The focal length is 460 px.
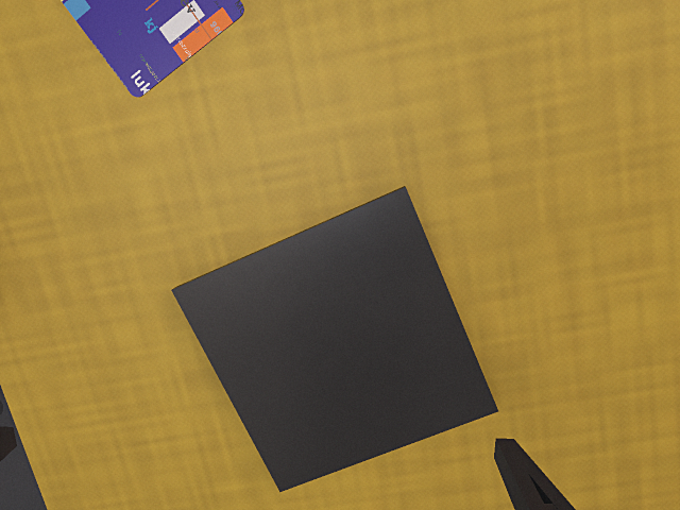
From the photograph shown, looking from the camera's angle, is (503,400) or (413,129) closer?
(413,129)

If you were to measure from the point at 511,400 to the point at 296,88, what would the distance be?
0.156 meters

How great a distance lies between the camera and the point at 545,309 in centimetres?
18.9

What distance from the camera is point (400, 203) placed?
6.98 inches

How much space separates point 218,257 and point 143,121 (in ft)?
0.196

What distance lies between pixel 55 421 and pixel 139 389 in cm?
4.3

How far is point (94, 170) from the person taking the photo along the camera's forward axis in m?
0.183

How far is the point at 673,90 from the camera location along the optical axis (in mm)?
170

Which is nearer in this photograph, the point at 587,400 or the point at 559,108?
the point at 559,108

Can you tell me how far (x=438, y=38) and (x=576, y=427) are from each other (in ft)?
0.560

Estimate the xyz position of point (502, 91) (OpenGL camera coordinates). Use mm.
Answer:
(60, 61, -172)

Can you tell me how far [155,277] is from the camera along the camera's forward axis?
19.2 cm

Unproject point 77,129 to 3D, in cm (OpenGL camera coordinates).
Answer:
(-10.3, 4.9, -18.0)

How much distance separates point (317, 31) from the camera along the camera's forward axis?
170mm

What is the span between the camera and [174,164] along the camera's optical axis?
0.182 metres

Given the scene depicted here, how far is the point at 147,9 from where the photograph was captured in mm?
169
